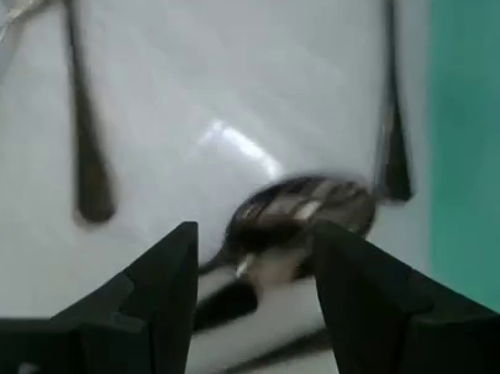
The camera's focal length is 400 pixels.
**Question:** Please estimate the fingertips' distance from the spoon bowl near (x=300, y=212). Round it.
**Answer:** 6 cm

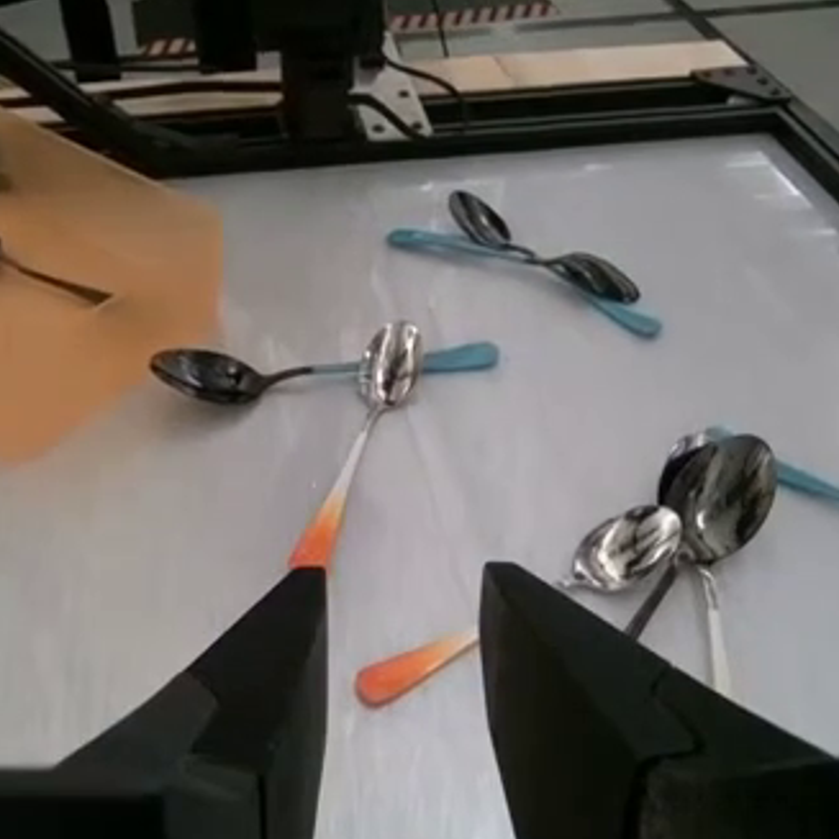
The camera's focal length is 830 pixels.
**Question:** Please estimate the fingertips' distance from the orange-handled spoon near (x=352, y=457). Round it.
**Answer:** 33 cm

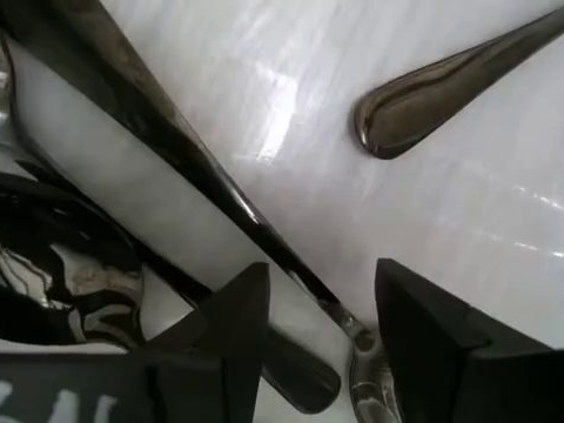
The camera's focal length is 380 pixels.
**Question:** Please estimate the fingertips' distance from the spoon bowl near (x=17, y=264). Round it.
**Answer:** 7 cm

